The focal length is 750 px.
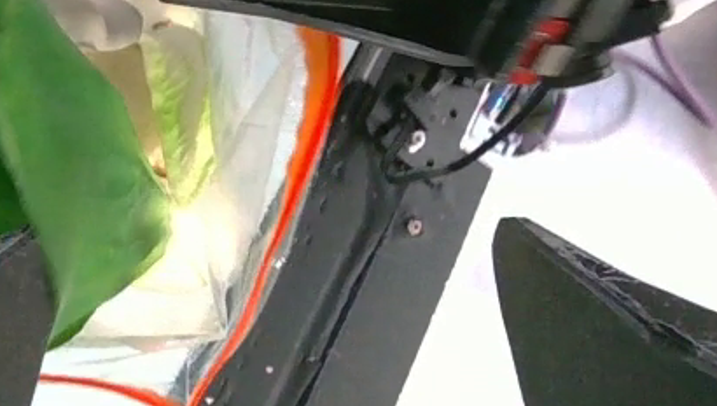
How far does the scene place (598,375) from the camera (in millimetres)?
107

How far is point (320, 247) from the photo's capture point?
45.3 cm

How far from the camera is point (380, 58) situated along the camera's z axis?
48.4 cm

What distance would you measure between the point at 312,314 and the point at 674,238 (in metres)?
0.339

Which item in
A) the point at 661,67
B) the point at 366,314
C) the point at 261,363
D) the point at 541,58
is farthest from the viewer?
the point at 661,67

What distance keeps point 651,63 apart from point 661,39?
28mm

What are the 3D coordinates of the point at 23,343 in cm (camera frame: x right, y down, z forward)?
(-5.7, 2.4, 12.5)

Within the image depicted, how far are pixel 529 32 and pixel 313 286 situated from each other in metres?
0.294

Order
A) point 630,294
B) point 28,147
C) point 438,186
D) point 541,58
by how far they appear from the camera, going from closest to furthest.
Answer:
point 630,294, point 28,147, point 541,58, point 438,186

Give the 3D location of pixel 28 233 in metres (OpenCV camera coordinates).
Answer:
(-0.060, 0.006, 0.132)

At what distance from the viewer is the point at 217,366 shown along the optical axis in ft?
1.320

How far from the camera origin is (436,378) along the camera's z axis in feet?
1.624

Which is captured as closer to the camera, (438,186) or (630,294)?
(630,294)

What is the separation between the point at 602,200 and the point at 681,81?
146 mm

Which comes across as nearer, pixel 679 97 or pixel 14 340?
pixel 14 340

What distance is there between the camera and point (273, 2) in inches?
6.88

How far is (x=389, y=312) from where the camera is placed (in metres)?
0.474

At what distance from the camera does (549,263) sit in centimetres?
12.5

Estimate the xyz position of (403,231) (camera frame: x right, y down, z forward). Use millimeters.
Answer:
(27, 17, 483)

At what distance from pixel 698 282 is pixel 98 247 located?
1.950 feet

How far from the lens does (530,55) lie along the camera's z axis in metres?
0.184

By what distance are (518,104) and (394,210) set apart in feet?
0.444

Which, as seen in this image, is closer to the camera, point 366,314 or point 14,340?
point 14,340
